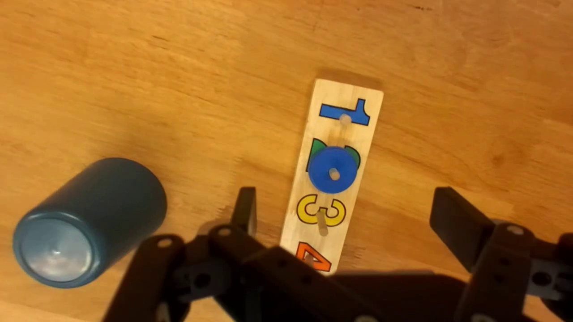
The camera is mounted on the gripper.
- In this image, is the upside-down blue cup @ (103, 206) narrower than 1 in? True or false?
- False.
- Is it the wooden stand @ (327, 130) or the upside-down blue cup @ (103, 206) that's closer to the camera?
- The upside-down blue cup.
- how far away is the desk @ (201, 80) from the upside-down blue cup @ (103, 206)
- About 4.6 in.
